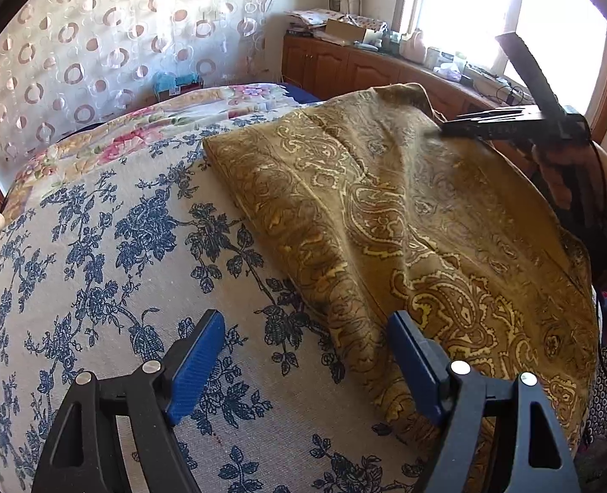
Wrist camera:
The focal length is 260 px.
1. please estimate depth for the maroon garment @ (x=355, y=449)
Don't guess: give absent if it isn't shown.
absent
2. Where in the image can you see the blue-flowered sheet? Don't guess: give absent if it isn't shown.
(x=101, y=240)
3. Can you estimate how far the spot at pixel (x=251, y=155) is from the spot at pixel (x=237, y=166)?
1.2 cm
